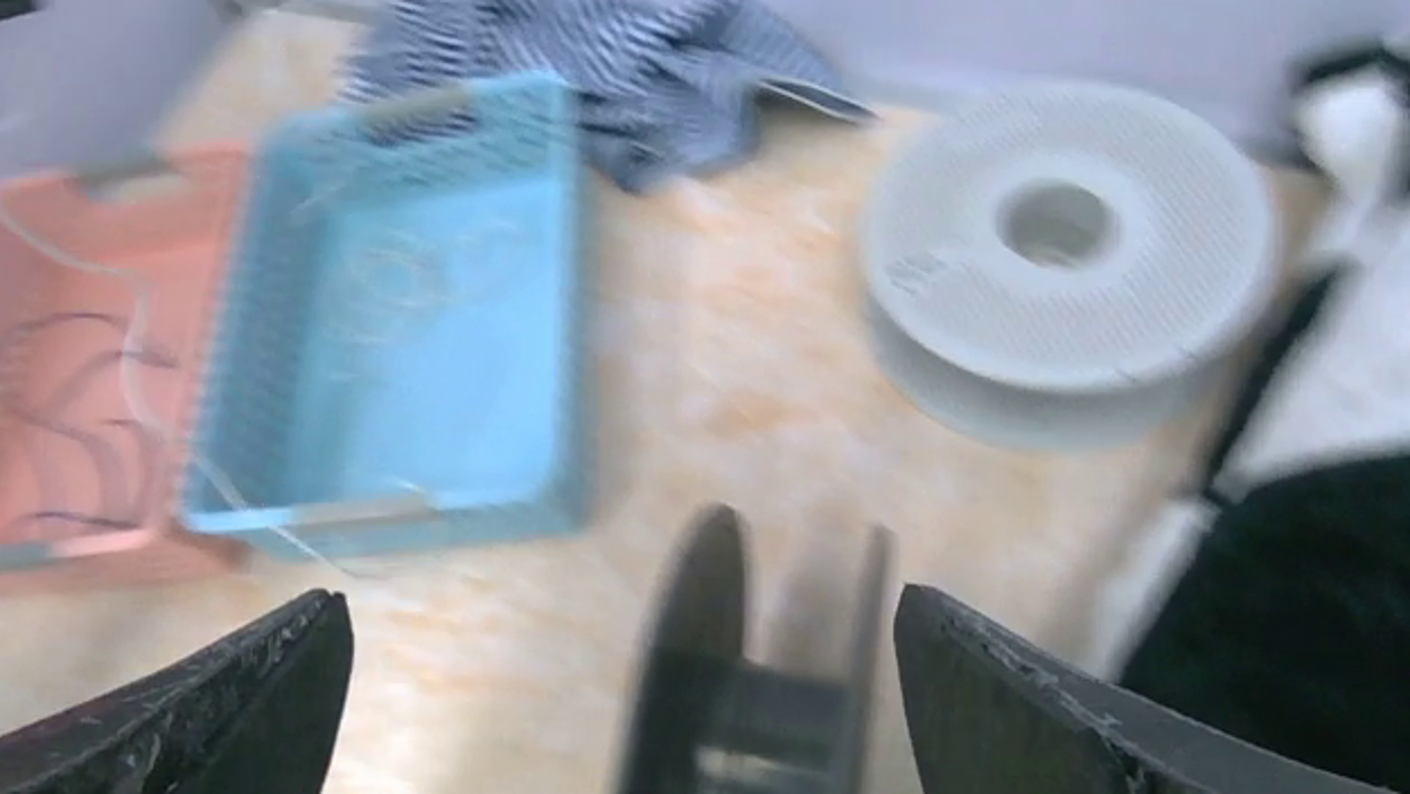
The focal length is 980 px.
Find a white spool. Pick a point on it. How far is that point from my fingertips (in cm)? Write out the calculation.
Where the fingertips would meet: at (622, 608), depth ≈ 14.9 cm
White spool: at (1068, 213), depth ≈ 51.4 cm
Ahead = object depth - fingertip depth = 51.4 - 14.9 = 36.5 cm
Right of the fingertips ≈ 22.6 cm
Down from the fingertips ≈ -15.8 cm
Straight-line distance = √(ahead² + right² + down²) = √(36.5² + 22.6² + (-15.8)²) = 45.7 cm
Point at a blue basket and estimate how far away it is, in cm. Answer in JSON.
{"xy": [391, 431], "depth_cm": 61.0}
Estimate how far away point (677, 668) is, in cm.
34.3
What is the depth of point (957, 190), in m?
0.52
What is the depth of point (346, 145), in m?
0.65
